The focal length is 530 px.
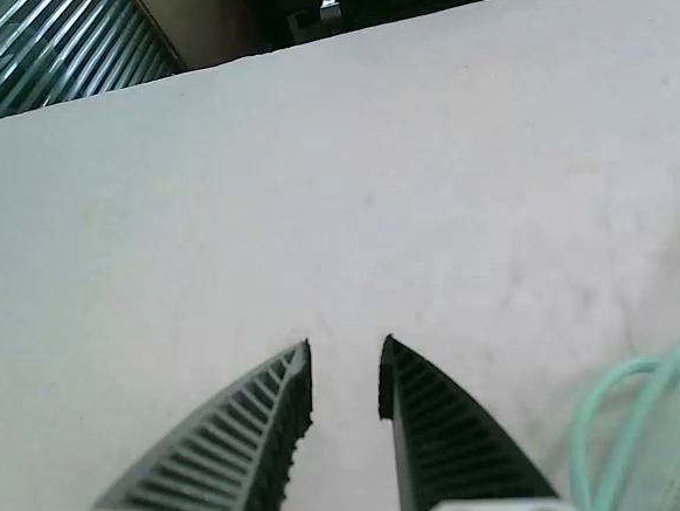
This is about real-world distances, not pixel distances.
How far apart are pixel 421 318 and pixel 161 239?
155mm

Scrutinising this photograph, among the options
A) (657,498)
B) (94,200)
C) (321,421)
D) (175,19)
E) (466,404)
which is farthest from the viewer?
(175,19)

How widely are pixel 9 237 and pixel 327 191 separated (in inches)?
8.01

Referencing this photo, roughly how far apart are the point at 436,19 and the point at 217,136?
0.173 meters

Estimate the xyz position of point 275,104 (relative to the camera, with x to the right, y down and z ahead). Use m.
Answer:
(-0.043, -0.100, 0.349)

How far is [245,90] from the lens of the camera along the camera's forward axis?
0.367 meters

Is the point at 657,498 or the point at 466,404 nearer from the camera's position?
the point at 466,404

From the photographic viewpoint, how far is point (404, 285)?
234mm

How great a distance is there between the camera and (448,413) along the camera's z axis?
0.348 ft

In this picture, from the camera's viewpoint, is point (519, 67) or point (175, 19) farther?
point (175, 19)

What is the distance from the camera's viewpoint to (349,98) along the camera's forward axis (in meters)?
0.334

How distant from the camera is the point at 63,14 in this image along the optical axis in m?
0.719

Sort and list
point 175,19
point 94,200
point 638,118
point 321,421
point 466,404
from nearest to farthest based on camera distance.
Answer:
point 466,404
point 321,421
point 638,118
point 94,200
point 175,19

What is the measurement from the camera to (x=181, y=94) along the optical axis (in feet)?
1.256

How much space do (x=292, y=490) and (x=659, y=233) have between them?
0.586 feet

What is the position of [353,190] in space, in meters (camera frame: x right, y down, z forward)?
(0.007, -0.035, 0.281)

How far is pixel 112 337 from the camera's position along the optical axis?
0.257m

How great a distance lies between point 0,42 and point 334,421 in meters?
0.669

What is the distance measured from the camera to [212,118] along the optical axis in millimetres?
356

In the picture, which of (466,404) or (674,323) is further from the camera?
(674,323)

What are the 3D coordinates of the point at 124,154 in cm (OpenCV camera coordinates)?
(-14.3, -6.7, 35.2)

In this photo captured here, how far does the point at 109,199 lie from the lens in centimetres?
32.7

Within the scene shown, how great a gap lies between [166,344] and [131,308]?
35mm
